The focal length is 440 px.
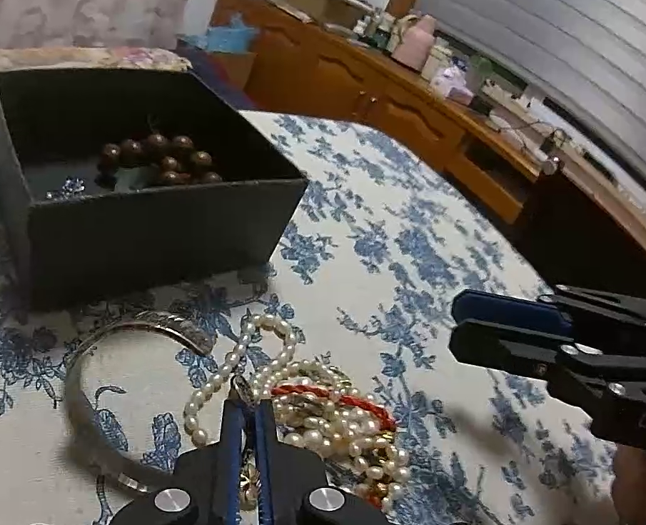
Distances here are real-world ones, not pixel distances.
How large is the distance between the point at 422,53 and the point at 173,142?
1.653m

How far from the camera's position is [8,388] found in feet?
0.396

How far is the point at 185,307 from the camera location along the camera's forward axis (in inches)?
7.45

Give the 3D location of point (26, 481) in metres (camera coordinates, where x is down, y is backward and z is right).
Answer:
(0.069, -0.102, -0.091)

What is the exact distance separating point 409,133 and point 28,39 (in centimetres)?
167.7

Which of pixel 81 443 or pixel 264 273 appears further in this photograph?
pixel 264 273

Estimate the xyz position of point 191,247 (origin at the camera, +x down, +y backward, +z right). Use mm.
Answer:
(-7, -184, -56)

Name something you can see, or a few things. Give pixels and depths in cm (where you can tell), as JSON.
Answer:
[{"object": "red cord", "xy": [359, 403]}, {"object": "brown bead bracelet", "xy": [163, 159]}, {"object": "black open box", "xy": [135, 236], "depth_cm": 15.7}, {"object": "silver bangle", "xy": [99, 426]}]

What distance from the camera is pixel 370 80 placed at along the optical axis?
151.7 centimetres

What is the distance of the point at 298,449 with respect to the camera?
0.311ft

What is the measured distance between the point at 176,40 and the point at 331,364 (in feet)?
7.257

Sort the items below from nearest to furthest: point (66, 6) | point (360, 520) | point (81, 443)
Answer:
1. point (360, 520)
2. point (81, 443)
3. point (66, 6)

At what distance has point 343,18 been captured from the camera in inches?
66.30

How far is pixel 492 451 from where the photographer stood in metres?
0.212

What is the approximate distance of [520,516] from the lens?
18.6 centimetres

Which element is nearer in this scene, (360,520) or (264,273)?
(360,520)

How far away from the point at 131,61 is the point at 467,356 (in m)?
1.343

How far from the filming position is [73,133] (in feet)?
0.723
